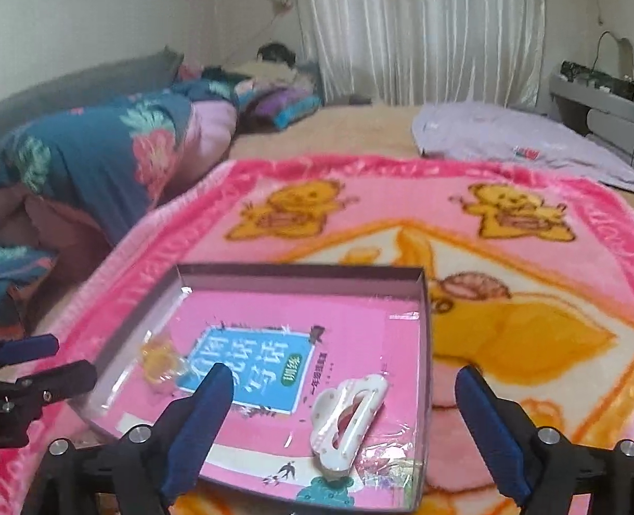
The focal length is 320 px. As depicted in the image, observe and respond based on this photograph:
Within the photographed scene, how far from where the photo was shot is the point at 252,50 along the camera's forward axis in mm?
2364

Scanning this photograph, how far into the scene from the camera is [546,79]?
1.901 metres

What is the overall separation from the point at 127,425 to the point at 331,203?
0.444 meters

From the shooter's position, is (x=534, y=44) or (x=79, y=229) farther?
(x=534, y=44)

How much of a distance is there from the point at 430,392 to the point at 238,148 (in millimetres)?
1071

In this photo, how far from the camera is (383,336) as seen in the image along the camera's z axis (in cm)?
28.1

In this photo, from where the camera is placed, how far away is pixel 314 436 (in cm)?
18.4

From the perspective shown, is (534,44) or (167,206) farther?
(534,44)

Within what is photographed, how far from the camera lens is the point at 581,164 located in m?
0.584

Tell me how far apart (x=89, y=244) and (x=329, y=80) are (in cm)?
245.6

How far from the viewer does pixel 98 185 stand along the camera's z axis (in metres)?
0.452

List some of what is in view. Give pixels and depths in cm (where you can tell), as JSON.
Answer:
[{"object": "lilac cloth", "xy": [529, 152], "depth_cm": 65.3}, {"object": "clear bag", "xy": [163, 362]}, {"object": "pink blanket", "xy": [581, 360], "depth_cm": 20.7}]

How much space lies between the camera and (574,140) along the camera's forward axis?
826mm

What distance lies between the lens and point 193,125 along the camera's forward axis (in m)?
0.645

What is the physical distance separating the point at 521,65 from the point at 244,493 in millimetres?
3020

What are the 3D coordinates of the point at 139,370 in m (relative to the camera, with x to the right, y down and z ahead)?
(-0.190, 0.114, 0.284)

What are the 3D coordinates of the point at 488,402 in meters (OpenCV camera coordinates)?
(0.052, 0.044, 0.080)

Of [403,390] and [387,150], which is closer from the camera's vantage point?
[403,390]
